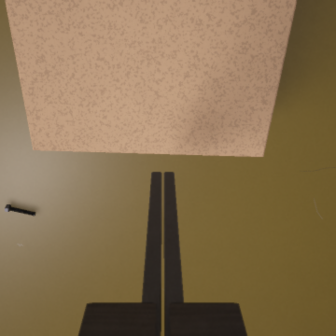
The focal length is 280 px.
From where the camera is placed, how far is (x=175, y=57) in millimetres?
112

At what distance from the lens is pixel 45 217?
19.6 cm

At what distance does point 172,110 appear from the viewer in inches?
4.79

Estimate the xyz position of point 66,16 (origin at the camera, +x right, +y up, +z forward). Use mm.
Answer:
(-38, 56, 104)

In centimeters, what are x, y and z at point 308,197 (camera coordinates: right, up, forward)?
(9.5, -2.0, 19.4)

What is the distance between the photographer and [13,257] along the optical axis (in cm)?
21.3

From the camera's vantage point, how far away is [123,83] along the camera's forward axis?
0.116 meters

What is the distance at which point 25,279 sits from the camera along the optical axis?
223mm

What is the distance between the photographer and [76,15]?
0.343ft

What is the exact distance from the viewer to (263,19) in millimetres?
107

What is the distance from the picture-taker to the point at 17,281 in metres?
0.224
